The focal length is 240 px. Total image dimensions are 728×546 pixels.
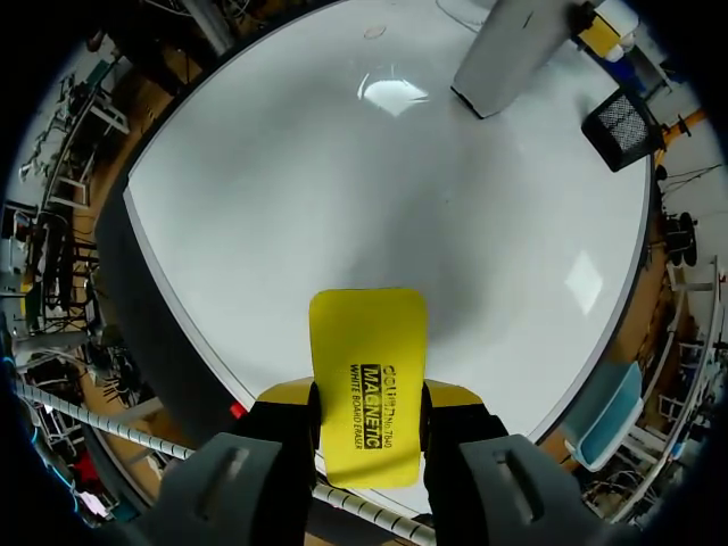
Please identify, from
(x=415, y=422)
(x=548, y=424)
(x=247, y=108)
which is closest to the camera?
(x=415, y=422)

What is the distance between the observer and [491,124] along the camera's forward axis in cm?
16.6

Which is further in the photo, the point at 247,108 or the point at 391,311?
the point at 247,108

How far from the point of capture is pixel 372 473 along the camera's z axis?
0.279ft

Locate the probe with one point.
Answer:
(512, 51)

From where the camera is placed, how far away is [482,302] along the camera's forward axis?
0.526 feet

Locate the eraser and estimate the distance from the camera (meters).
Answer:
(370,342), 0.090 meters

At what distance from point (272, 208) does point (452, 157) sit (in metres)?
0.15

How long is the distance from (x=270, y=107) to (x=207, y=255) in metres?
0.15

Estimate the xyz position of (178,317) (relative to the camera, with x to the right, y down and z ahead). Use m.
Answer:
(-0.181, 0.037, 0.171)

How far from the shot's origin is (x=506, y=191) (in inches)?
6.42

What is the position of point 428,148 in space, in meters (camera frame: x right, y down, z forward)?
(0.047, -0.104, 0.168)

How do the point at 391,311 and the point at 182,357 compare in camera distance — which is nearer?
the point at 391,311

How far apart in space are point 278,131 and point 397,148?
0.11 meters

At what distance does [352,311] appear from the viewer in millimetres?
91

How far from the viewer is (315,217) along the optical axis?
169mm

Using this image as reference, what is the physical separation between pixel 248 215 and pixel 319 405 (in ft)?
0.50

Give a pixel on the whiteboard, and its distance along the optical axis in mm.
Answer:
[342,192], 169 mm

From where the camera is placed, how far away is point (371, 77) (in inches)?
6.86

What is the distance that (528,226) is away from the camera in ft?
0.53
